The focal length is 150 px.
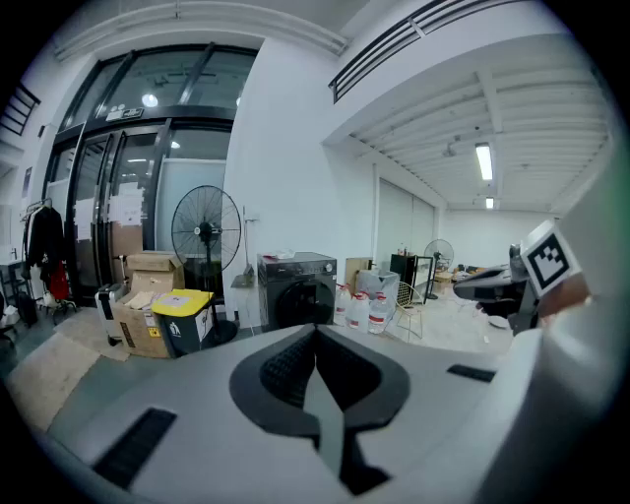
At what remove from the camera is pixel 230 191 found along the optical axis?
142.0 centimetres

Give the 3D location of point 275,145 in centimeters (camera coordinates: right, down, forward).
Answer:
(-49.0, -132.1, 157.5)

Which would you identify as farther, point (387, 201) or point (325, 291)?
point (387, 201)

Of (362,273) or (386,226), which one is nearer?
(362,273)

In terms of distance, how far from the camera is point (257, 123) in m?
1.422

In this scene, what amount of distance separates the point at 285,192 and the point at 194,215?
1.056 metres

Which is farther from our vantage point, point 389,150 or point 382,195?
point 382,195

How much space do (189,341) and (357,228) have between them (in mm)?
2487

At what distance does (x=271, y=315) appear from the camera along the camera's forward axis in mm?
1026

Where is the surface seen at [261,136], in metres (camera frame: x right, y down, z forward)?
(-0.648, -1.404, 1.478)

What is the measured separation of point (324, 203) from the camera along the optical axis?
79.02 inches

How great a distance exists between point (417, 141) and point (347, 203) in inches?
62.06

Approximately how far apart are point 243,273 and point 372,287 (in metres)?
1.730

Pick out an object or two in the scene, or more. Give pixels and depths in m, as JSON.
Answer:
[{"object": "standing fan", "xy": [207, 231], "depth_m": 1.120}]

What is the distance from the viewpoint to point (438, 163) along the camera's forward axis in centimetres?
219.6

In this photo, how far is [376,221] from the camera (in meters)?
2.543

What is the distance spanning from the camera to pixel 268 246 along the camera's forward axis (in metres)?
1.701

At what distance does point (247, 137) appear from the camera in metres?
1.402
